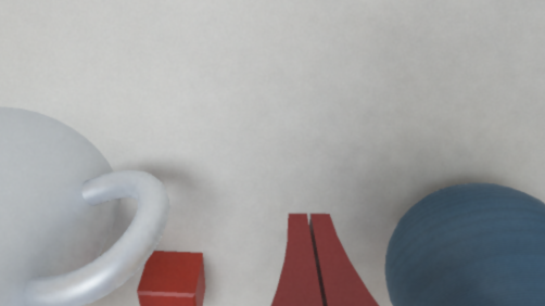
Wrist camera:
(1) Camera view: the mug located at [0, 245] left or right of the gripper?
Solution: left
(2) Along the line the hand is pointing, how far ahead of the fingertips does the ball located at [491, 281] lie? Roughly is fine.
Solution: 16 millimeters
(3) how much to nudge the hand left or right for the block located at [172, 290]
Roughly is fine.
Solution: 47 millimeters left
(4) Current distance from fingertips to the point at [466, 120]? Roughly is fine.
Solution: 98 millimeters
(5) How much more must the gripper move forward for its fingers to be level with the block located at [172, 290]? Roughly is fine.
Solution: 49 millimeters
